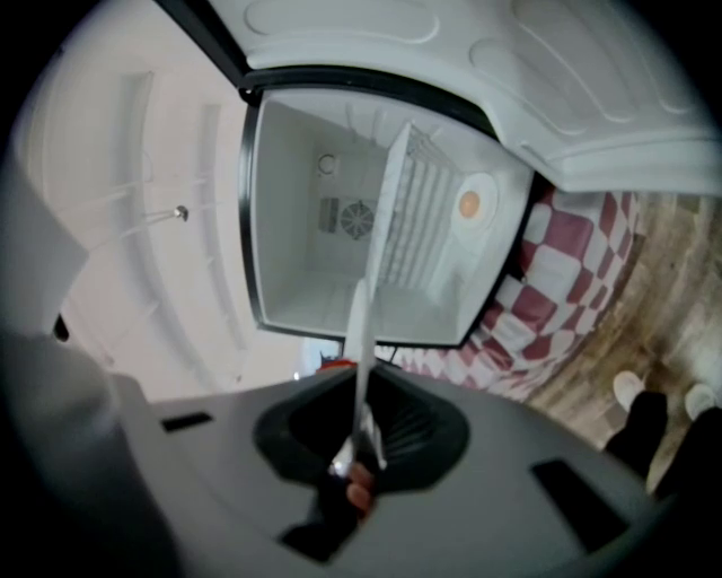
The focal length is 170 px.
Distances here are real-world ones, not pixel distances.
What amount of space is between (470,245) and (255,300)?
1.442 ft

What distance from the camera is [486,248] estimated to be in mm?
284

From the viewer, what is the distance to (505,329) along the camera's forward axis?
0.872 feet

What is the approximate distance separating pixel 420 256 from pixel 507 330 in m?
0.284

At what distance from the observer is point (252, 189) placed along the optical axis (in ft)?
0.609

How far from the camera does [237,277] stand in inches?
116.18

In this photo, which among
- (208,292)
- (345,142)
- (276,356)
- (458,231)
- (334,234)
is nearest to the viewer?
(345,142)

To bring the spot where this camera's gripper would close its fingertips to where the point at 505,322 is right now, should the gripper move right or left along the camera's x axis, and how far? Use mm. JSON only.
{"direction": "right", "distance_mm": 277}

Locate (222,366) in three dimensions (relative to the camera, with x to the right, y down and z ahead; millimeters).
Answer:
(-2900, 1652, 2657)

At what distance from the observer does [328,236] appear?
0.424m

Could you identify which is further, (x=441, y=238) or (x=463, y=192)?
(x=441, y=238)

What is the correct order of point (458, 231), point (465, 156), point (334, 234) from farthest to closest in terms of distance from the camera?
point (334, 234)
point (458, 231)
point (465, 156)

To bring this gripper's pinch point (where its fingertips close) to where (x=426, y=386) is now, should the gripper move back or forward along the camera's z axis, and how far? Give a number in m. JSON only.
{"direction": "back", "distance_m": 0.033}

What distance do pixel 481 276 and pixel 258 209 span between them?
39.7 cm

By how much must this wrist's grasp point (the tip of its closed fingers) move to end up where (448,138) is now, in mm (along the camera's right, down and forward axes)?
(134, -278, 89)

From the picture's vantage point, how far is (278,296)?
0.321 m

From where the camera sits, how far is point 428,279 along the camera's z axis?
49.5 cm

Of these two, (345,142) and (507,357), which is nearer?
(507,357)

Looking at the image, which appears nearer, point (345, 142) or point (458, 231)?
point (345, 142)

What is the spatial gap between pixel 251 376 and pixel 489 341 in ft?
13.543

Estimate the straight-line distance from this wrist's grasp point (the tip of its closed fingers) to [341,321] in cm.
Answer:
23.4

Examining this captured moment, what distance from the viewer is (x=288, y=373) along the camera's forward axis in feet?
10.332

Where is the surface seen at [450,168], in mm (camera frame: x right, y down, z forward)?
(204, -279, 335)

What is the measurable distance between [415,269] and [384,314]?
0.601 ft

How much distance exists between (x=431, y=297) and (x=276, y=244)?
1.349 feet

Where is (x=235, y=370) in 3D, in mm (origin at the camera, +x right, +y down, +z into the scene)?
(-2766, 1821, 2861)

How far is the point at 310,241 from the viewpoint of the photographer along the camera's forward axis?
1.405 feet
